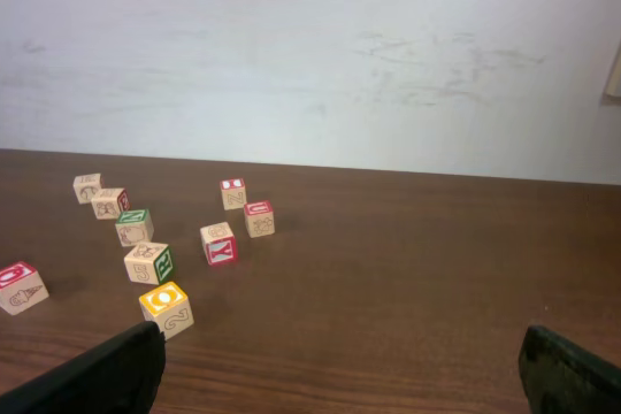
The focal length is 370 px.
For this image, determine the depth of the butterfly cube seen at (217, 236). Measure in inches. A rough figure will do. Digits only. 15
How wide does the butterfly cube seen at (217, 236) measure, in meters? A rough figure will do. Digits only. 0.03
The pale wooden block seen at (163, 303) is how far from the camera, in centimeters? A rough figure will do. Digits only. 30
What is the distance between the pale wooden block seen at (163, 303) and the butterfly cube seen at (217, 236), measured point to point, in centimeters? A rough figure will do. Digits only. 10
